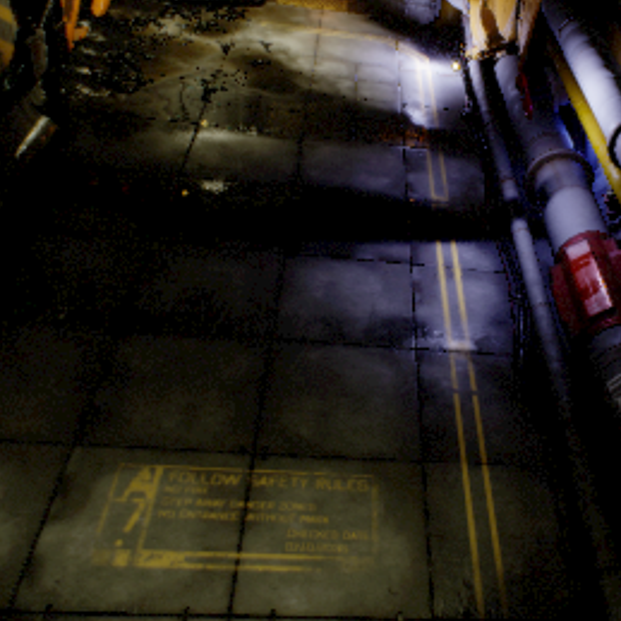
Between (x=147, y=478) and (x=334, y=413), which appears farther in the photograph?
(x=334, y=413)

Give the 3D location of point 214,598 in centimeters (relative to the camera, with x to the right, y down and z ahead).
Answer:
(-64, 211, 590)

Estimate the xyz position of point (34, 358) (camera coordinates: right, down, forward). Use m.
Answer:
(-2.49, 0.43, 7.74)

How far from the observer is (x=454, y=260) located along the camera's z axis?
30.6ft

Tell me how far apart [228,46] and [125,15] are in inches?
80.2

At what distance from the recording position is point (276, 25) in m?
14.9

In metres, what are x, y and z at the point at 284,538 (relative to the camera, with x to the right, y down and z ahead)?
(-0.15, 1.81, 6.29)

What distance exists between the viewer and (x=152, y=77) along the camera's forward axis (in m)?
12.6

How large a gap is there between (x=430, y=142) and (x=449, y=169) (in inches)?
31.6

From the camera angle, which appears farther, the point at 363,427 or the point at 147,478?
the point at 363,427

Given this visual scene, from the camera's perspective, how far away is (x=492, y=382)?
7.71 meters

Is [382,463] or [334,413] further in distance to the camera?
[334,413]

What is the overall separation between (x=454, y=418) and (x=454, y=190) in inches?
170

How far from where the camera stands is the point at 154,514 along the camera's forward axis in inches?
254

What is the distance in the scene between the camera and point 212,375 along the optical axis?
765 centimetres

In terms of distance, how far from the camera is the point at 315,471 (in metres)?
6.80

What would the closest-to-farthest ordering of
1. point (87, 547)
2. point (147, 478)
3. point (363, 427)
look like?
point (87, 547), point (147, 478), point (363, 427)

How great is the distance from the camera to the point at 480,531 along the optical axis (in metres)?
6.36

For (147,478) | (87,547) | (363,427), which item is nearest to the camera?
(87,547)

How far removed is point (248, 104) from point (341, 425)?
262 inches

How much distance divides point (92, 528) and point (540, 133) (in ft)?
25.5

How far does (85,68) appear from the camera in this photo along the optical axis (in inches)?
485

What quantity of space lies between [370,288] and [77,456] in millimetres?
3559
